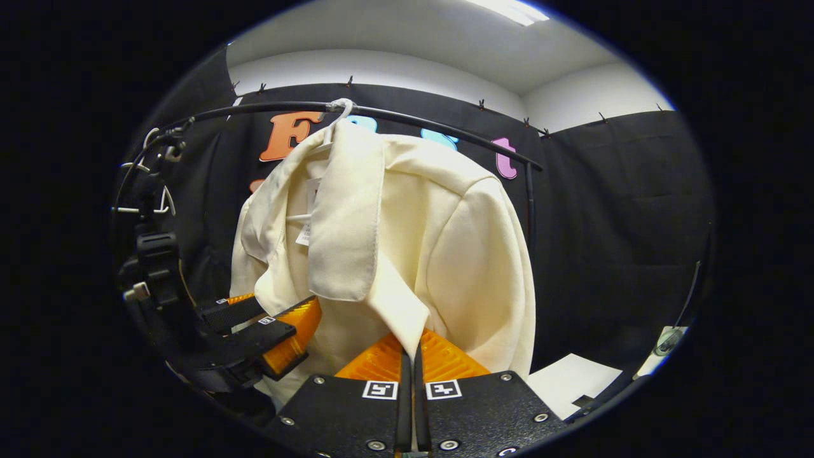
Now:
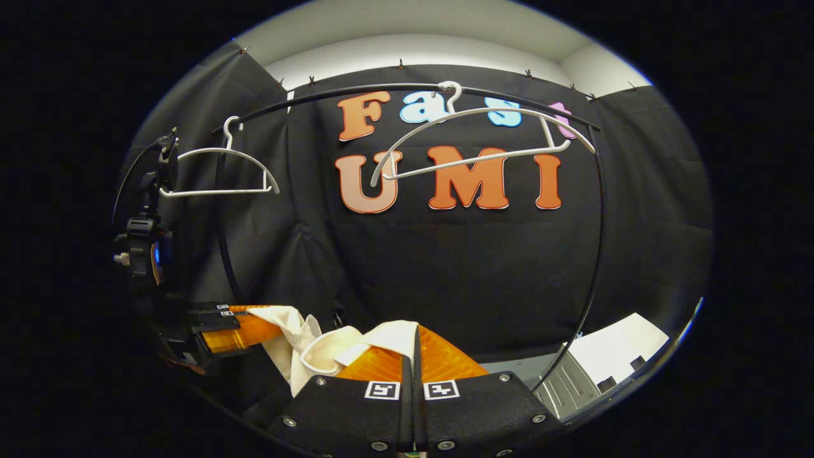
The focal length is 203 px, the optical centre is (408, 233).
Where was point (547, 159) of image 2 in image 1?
hidden
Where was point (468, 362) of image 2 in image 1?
on the gripper
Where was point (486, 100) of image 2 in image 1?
[422, 130]
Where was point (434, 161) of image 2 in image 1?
hidden
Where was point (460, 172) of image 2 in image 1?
hidden
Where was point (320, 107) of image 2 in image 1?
[255, 120]
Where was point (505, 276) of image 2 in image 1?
hidden
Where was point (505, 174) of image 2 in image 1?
hidden
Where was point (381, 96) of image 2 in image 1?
[314, 115]
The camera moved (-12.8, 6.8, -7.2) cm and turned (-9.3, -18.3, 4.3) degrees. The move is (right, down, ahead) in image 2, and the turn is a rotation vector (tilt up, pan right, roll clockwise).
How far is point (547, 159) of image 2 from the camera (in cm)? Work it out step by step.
Same point in image 1: hidden, so can't triangulate
Depth by eye ≈ 83.8 cm
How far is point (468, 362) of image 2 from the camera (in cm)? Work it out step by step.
Same point in image 1: it moves with the camera, so can't triangulate
Depth by eye ≈ 8.6 cm
